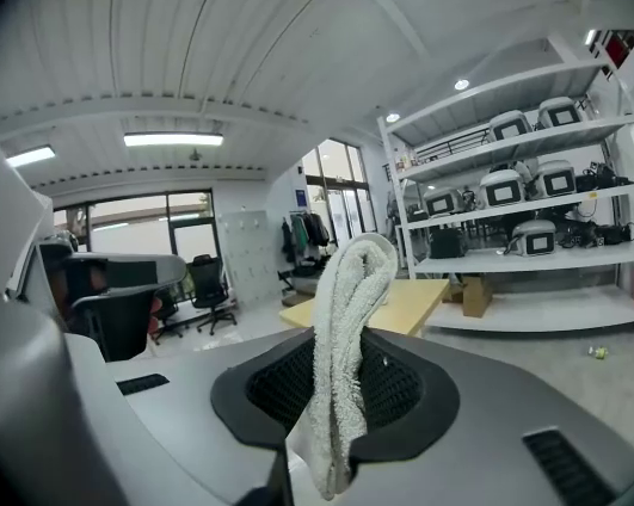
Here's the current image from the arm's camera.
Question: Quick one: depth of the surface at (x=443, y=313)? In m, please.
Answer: About 1.33 m.

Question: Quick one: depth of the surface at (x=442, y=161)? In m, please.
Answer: About 0.98 m.

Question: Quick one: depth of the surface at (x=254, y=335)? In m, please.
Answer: About 2.23 m.

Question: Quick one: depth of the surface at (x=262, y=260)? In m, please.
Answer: About 3.47 m.

